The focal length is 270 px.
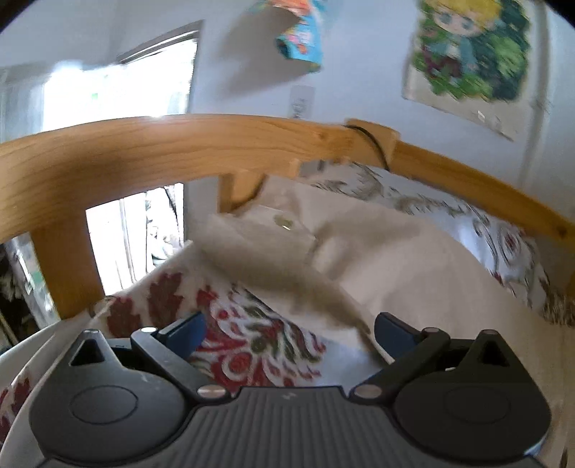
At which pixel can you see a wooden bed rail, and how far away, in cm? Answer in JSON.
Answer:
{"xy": [180, 144], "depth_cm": 18.7}

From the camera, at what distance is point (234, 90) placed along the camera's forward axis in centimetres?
79.9

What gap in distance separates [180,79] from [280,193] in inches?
41.52

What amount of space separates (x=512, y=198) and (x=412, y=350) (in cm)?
50.9

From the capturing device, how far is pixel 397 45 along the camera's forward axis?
44.6 cm

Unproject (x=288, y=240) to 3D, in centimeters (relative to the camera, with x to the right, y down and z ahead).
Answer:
(-0.1, -0.8, 22.6)

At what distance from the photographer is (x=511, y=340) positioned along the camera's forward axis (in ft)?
0.807

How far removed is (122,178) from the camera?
155mm

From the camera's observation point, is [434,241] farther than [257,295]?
Yes

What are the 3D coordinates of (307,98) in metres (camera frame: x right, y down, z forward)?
(0.045, -0.400, 0.626)

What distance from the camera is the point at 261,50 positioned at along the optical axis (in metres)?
0.693

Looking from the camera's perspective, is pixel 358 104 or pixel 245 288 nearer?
pixel 245 288

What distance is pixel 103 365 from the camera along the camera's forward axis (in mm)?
60

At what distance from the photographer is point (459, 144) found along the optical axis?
45.8 cm

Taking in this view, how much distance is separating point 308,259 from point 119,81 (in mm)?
1817

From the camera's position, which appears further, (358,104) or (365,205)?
(358,104)

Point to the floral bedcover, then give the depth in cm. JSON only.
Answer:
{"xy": [244, 342], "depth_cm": 15.9}

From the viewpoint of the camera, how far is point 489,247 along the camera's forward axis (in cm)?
32.2

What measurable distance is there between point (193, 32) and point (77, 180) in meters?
1.150
